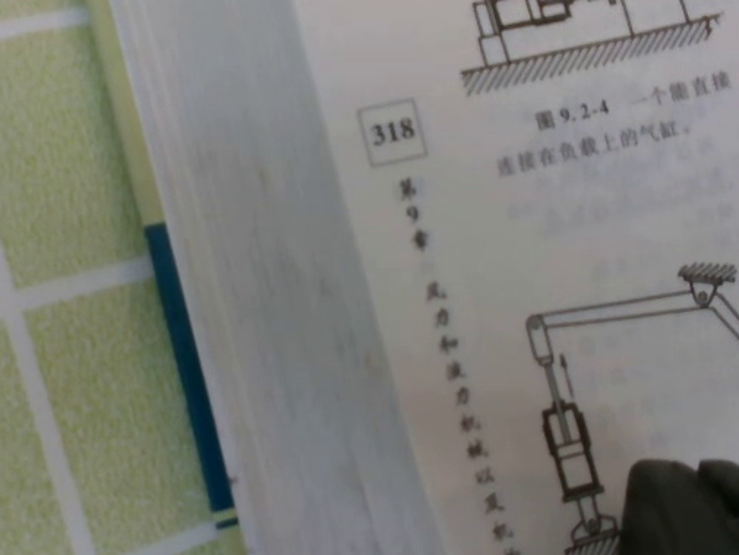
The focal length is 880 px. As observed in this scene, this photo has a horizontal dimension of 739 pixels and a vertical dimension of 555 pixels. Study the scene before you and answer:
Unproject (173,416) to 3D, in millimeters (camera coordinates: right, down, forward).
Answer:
(-33, 23, 147)

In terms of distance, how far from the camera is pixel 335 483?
141mm

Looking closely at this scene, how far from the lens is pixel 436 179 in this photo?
147 mm

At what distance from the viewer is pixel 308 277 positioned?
145 mm

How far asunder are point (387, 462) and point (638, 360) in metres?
0.04

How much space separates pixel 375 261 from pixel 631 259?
0.04 meters

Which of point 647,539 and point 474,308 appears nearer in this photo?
point 647,539

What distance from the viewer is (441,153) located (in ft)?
0.48

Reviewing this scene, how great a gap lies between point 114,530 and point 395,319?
0.188ft

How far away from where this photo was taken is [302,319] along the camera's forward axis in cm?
14.5

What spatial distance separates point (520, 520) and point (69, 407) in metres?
0.07

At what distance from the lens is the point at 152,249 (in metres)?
0.15

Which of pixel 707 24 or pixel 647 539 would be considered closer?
pixel 647 539

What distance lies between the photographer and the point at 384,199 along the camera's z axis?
145mm

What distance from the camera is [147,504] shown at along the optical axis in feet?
0.47

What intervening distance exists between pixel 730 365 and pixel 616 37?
59 mm

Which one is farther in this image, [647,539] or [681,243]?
[681,243]

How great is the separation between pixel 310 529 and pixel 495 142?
71 millimetres

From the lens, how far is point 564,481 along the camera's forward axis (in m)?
0.14

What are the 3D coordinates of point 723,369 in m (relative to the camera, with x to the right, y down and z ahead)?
(0.057, 0.015, 0.146)

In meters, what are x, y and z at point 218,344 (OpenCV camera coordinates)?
(-0.025, 0.011, 0.148)
